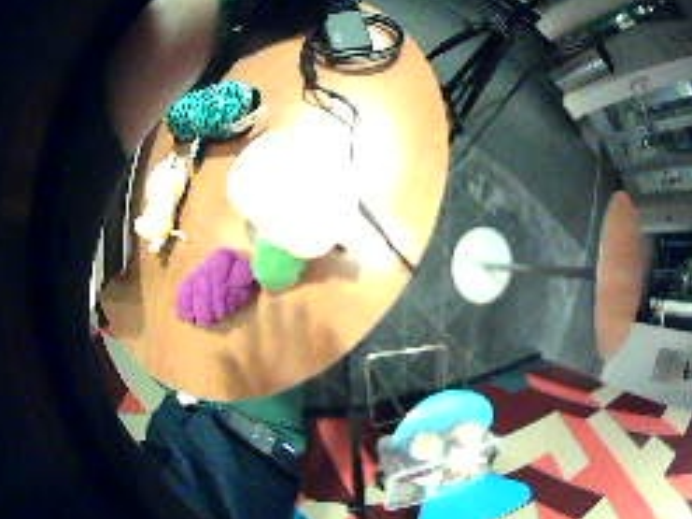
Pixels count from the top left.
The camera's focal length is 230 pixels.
The distance from the camera to the spot at pixel (x=575, y=88) is 105.9 centimetres.
The distance from the camera to the spot at pixel (x=609, y=256) is 32.4 centimetres.
The estimated depth of the spot at pixel (x=528, y=360) from the camera is 152.0 centimetres.
The camera sees the spot at pixel (x=609, y=217) at a depth of 32.1 centimetres.
Looking through the camera, the spot at pixel (x=578, y=259) is about 145.5 centimetres away.
In camera coordinates, the spot at pixel (x=396, y=242) has a depth of 29.1 centimetres.
The spot at pixel (x=343, y=301) appears at a camera distance of 29.0 centimetres.
